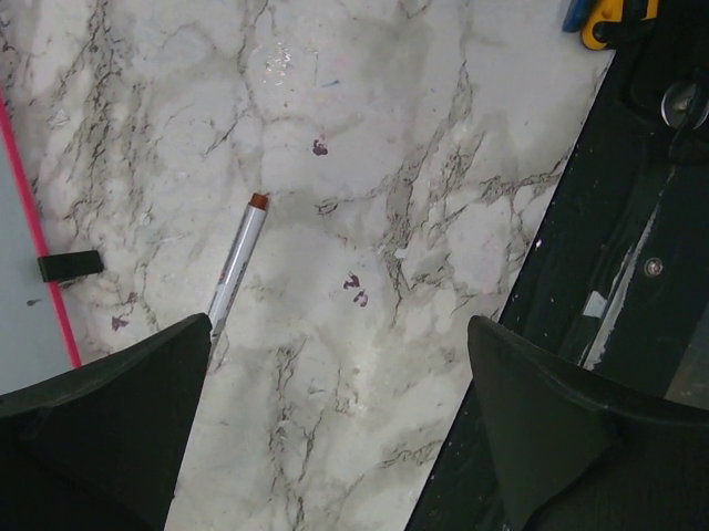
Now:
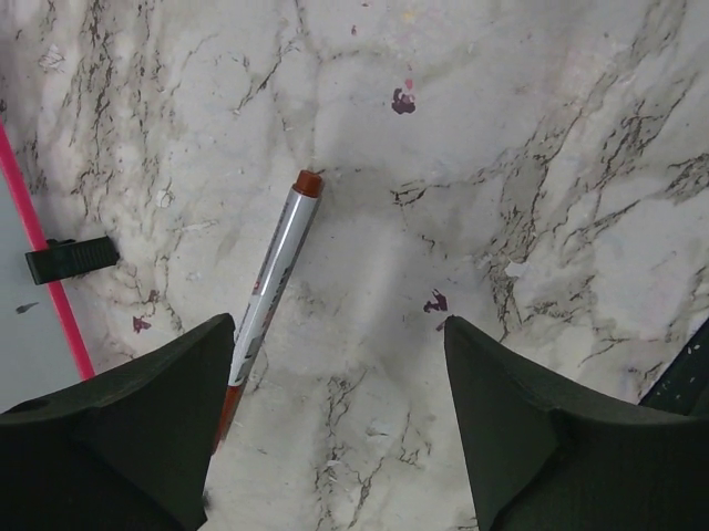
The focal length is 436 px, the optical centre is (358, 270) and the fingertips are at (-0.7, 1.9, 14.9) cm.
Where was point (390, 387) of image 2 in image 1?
[323, 350]
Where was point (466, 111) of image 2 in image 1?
[360, 153]
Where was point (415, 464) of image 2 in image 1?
[347, 412]
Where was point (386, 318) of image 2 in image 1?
[317, 296]
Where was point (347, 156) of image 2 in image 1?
[284, 183]
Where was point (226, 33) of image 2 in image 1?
[198, 105]
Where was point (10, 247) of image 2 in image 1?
[24, 254]
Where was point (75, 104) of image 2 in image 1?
[75, 151]
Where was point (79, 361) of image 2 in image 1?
[70, 350]
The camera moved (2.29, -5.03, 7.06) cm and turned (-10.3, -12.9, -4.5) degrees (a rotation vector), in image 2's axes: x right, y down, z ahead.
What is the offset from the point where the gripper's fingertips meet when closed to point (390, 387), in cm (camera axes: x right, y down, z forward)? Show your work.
Same point in image 1: (323, 350)
Lens distortion: small
Corrected for the turn = (323, 350) rotated by (10.3, 12.9, 4.5) degrees = (419, 272)
Disparity in y = 272 − 387 = -115 px
Pixels from centre = 272 − 270 = 2 px
Depth = (focal length × move down − pixels from centre × move ahead) / disparity = (436 × (-5.03) − 2 × 7.06) / (-115) = (-2193.08 − 14.12) / (-115) = -2207.2 / (-115) = 19.2 cm
Right of the camera = (x − centre x) × depth / focal length = (390 − 358) × 19.2 / 436 = 1.4 cm
Down from the camera = (y − centre y) × depth / focal length = (387 − 270) × 19.2 / 436 = 5.2 cm
From the fingertips = (right, down, depth) − fingertips = (1.4, 5.2, 19.2) − (-0.7, 1.9, 14.9) = (2.1, 3.3, 4.3) cm
Between the fingers? no
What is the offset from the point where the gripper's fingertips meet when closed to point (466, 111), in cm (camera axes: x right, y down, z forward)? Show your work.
Same point in image 1: (360, 153)
Lens distortion: small
Corrected for the turn = (360, 153) rotated by (10.3, 12.9, 4.5) degrees = (477, 63)
Disparity in y = 63 − 111 = -48 px
Pixels from centre = 63 − 270 = -207 px
Depth = (focal length × move down − pixels from centre × move ahead) / disparity = (436 × (-5.03) − (-207) × 7.06) / (-48) = (-2193.08 − (-1461.42)) / (-48) = -731.66 / (-48) = 15.2 cm
Right of the camera = (x − centre x) × depth / focal length = (466 − 358) × 15.2 / 436 = 3.8 cm
Down from the camera = (y − centre y) × depth / focal length = (111 − 270) × 15.2 / 436 = -5.5 cm
From the fingertips = (right, down, depth) − fingertips = (3.8, -5.5, 15.2) − (-0.7, 1.9, 14.9) = (4.5, -7.4, 0.3) cm
Between the fingers? no
